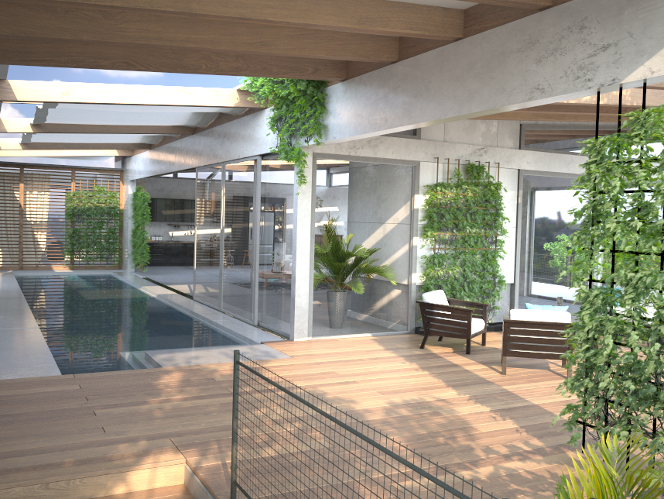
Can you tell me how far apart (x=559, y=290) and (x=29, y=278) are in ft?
45.1

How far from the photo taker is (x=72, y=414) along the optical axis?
589cm

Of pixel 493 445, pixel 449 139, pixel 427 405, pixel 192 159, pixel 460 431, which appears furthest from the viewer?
pixel 192 159

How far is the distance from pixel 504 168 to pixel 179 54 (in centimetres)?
594

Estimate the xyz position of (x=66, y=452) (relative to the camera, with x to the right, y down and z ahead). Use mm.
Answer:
(-1892, 1446, 4980)

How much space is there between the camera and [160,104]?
994 cm

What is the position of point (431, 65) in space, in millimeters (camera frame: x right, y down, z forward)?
(974, -1799, 6678)

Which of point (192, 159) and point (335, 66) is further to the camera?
point (192, 159)

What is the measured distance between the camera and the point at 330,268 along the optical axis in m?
9.91

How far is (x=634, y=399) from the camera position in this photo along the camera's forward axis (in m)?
4.57

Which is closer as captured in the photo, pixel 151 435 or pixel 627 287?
pixel 627 287

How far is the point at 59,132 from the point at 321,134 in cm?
685

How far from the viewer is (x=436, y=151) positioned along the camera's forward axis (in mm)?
10574

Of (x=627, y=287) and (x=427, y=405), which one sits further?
(x=427, y=405)

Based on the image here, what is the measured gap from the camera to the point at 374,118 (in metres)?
7.66

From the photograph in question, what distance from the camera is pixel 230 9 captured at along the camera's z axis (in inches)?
208

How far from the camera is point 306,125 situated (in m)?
8.84

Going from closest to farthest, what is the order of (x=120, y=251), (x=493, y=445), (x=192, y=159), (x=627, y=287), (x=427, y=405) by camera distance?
(x=627, y=287)
(x=493, y=445)
(x=427, y=405)
(x=192, y=159)
(x=120, y=251)

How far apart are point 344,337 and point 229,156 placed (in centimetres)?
420

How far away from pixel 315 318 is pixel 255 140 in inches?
124

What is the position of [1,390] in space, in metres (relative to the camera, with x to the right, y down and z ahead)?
(-3.14, 1.34, 6.65)

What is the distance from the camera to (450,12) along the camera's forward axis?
20.3 feet

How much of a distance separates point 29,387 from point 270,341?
351 cm
